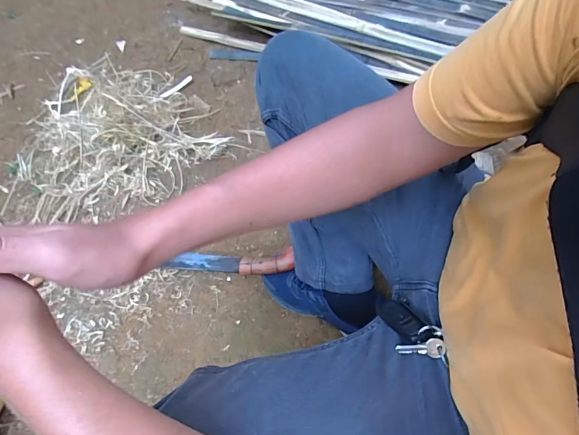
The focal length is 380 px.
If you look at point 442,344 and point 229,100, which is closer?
point 442,344

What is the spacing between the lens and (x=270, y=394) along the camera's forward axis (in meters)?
0.340

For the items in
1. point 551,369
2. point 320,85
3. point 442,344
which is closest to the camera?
point 551,369

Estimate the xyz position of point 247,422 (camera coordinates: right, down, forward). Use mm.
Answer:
(-34, 168, 317)

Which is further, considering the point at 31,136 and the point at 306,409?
the point at 31,136

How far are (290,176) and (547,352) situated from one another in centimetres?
21.2

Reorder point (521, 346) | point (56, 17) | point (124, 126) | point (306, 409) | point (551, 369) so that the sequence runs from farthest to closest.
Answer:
point (56, 17) → point (124, 126) → point (306, 409) → point (521, 346) → point (551, 369)

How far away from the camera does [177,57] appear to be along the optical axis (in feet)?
3.795

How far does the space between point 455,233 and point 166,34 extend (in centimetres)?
114.0

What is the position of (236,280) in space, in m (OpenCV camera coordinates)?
(-0.111, 0.133, 0.814)

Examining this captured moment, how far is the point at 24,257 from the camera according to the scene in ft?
0.727

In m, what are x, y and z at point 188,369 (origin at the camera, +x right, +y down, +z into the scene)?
(-0.193, 0.289, 0.738)

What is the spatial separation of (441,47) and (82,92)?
0.975 metres

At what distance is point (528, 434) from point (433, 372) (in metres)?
0.166

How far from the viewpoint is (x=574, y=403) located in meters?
0.197

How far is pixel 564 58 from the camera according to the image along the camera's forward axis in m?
0.237

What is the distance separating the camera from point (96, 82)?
99.1 cm

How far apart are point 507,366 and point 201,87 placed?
1.016 meters

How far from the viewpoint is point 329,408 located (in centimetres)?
33.9

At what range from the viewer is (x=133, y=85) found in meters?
1.089

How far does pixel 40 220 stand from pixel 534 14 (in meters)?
1.040

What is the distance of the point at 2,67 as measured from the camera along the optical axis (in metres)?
1.223

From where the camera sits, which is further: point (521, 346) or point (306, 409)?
point (306, 409)
